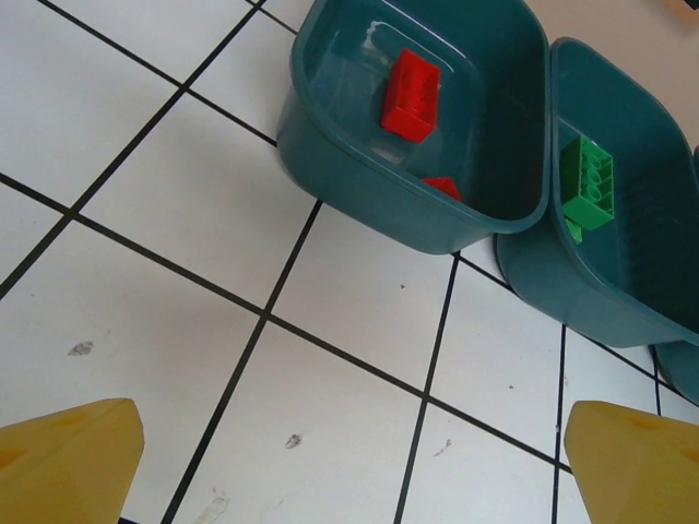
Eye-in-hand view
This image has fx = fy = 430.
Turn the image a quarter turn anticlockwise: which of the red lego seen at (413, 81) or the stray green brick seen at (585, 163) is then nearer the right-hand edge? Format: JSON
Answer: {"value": "the stray green brick"}
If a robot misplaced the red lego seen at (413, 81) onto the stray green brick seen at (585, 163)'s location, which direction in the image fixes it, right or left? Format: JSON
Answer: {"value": "left"}
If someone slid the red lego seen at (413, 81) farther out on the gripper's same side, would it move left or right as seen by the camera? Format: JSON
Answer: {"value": "right"}
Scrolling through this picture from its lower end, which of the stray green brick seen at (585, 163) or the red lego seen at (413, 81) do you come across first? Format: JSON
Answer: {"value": "the stray green brick"}
